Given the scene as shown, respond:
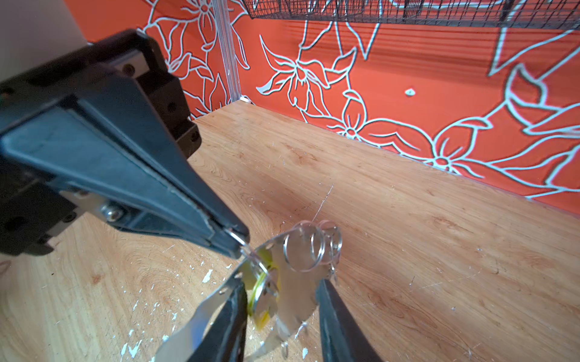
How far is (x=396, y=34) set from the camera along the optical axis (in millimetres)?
433

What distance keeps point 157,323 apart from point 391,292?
1.056 feet

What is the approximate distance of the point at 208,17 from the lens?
0.685 meters

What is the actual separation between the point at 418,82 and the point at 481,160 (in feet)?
0.686

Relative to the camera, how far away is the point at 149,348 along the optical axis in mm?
251

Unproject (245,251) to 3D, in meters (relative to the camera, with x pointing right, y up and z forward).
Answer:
(-0.016, -0.029, 0.084)

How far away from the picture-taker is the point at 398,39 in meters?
0.435

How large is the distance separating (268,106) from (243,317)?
0.769 metres

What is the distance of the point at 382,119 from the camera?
1.756 ft

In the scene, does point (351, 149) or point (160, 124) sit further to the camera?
point (351, 149)

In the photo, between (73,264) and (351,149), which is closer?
(73,264)

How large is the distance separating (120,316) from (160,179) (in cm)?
32.5

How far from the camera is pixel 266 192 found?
44.0 centimetres

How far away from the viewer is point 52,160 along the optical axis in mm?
65

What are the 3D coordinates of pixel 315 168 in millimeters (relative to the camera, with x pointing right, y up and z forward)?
(79, 16, 495)

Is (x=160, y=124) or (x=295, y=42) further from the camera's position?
(x=295, y=42)

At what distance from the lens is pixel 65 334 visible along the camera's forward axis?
26.5cm

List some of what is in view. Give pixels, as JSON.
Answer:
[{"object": "yellow-tagged key", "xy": [260, 316]}, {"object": "keyring", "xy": [286, 252]}]
